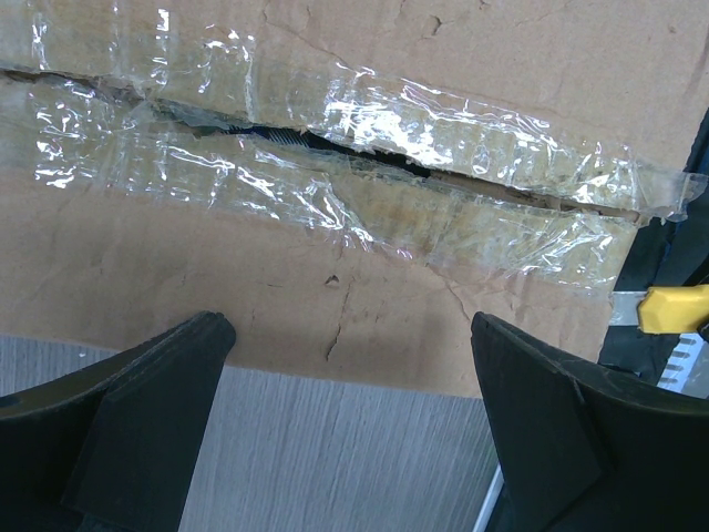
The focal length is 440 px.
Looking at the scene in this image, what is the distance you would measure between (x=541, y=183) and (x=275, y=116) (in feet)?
0.29

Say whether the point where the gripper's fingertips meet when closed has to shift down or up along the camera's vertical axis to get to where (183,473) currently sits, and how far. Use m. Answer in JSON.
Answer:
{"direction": "down", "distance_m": 0.037}

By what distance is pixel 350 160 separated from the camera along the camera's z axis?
0.14 m

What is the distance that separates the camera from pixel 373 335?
0.15 m

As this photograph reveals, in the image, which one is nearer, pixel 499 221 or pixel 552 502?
pixel 552 502

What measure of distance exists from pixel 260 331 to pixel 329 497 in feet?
0.71

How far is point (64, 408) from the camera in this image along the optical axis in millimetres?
69

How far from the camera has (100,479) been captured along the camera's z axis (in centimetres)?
7.7

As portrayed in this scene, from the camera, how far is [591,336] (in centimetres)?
16.5

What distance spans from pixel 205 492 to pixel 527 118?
293 millimetres

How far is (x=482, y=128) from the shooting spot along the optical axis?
137 millimetres

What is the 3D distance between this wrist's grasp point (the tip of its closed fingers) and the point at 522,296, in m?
0.07

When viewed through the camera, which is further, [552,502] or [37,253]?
[37,253]

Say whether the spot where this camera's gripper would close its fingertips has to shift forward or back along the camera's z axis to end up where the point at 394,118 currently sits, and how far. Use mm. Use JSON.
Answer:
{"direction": "back", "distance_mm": 18}

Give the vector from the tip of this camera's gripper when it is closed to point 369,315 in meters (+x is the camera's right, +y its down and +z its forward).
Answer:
(0.008, -0.003, -0.003)

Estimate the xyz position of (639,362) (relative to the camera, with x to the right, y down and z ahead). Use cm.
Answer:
(20.6, 6.8, 31.2)

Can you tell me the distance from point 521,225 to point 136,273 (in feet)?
0.41

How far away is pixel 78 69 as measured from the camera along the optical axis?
4.60 inches

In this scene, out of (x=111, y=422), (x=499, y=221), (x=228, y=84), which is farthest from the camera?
(x=499, y=221)

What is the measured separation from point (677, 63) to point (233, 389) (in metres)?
0.26

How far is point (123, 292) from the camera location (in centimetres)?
13.4

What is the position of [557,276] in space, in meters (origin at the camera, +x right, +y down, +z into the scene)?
(0.073, 0.003, 0.156)

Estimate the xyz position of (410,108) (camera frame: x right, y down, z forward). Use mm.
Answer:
(17, -49, 131)

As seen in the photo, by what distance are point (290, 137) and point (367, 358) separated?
0.252 ft

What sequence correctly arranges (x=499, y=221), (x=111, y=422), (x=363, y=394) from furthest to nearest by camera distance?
(x=363, y=394), (x=499, y=221), (x=111, y=422)

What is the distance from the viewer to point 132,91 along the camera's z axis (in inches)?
4.75

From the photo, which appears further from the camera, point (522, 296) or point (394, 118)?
point (522, 296)
